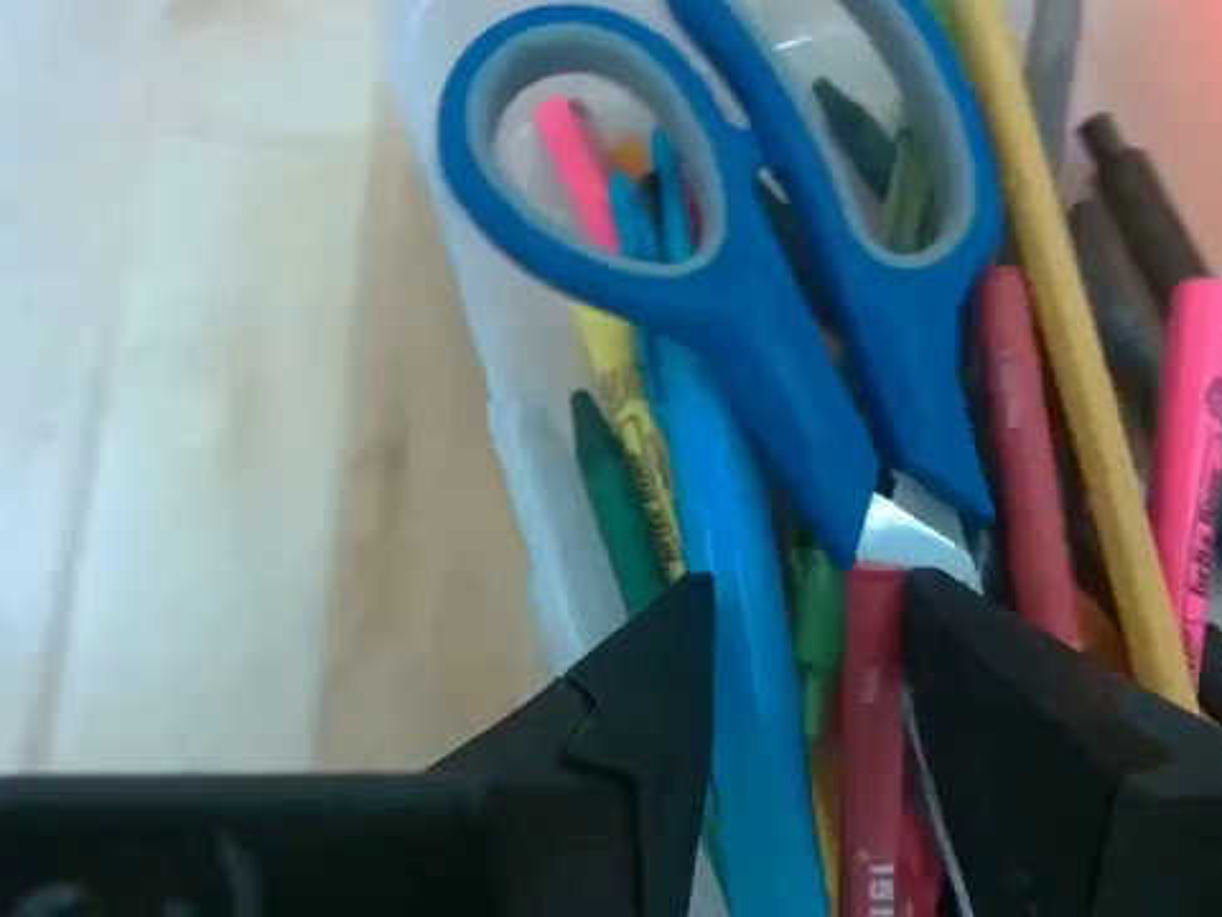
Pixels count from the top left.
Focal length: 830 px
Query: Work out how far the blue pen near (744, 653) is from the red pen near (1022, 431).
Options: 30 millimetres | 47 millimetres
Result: 47 millimetres
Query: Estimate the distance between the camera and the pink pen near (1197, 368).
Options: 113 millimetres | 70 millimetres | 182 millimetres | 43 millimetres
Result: 113 millimetres
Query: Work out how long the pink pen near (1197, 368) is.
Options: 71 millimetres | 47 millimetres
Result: 47 millimetres
